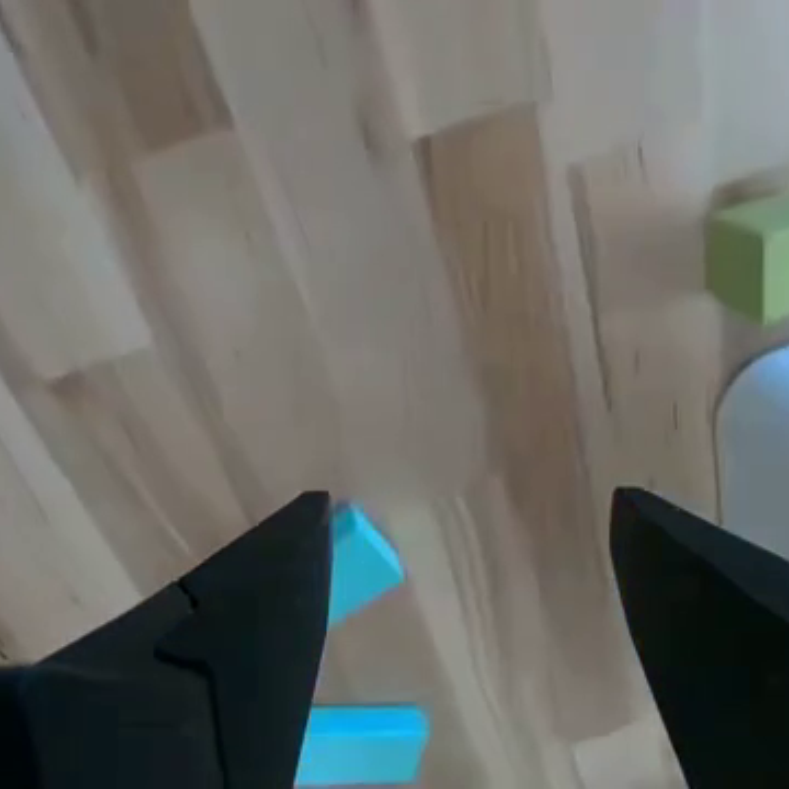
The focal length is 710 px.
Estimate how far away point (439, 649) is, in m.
0.307
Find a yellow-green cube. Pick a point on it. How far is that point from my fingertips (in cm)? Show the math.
Where the fingertips would meet: at (482, 516), depth ≈ 10.9 cm
Yellow-green cube: at (776, 253), depth ≈ 21.6 cm
Forward = object depth - fingertip depth = 21.6 - 10.9 = 10.7 cm
Right of the fingertips ≈ 10.0 cm
Down from the fingertips ≈ -6.2 cm
Total distance = sqrt(forward^2 + right^2 + down^2) = sqrt(10.7^2 + 10.0^2 + (-6.2)^2) = 15.9 cm
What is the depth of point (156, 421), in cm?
22.8
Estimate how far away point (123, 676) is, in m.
0.055
